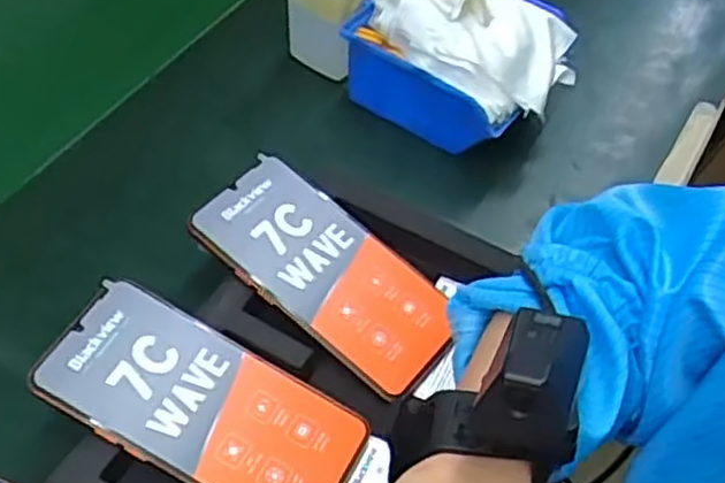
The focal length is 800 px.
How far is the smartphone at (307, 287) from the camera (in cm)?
47.4
